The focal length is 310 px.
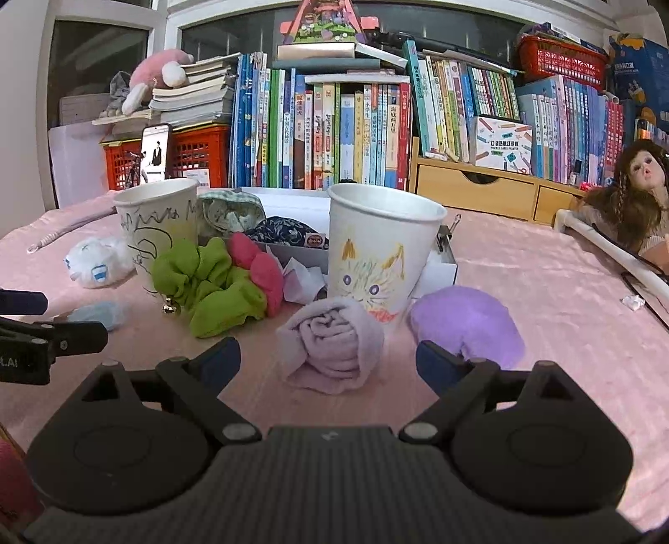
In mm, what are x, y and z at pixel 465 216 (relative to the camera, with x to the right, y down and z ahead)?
(228, -87, 493)

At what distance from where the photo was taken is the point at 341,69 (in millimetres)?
516

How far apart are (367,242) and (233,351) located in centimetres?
9.1

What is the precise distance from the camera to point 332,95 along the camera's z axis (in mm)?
542

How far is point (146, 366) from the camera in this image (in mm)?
164

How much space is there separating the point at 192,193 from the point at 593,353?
1.117 feet

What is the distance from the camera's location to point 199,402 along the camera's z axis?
0.07 meters

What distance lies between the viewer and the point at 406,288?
18.6cm

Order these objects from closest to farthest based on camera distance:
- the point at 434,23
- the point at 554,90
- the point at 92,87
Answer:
the point at 554,90 → the point at 92,87 → the point at 434,23

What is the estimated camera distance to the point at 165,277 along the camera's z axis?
184 mm

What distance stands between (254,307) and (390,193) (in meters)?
0.12

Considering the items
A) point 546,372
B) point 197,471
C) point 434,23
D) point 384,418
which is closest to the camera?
point 197,471

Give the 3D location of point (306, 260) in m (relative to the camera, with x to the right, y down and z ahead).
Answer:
(-0.020, -0.005, 0.253)

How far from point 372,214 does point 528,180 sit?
497mm

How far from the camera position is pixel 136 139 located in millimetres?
572

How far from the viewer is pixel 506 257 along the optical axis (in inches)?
13.36

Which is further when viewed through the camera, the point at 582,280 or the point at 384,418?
the point at 582,280

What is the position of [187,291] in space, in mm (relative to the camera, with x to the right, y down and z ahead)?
(-97, 16, 195)

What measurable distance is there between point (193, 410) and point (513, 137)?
2.032ft

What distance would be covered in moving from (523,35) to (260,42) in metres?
0.72

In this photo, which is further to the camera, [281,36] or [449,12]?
[281,36]

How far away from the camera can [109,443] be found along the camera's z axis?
1.69 inches

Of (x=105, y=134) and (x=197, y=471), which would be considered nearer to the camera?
(x=197, y=471)
